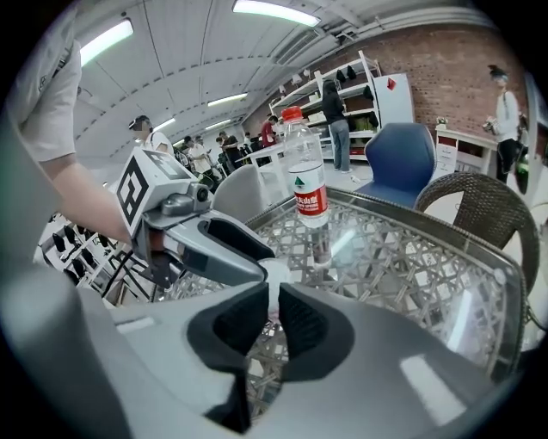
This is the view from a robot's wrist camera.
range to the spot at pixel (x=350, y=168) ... 2.244 m.
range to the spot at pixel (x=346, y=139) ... 1.853 m.
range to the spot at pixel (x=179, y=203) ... 0.119 m.
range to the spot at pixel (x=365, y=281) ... 0.159 m.
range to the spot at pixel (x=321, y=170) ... 0.213 m.
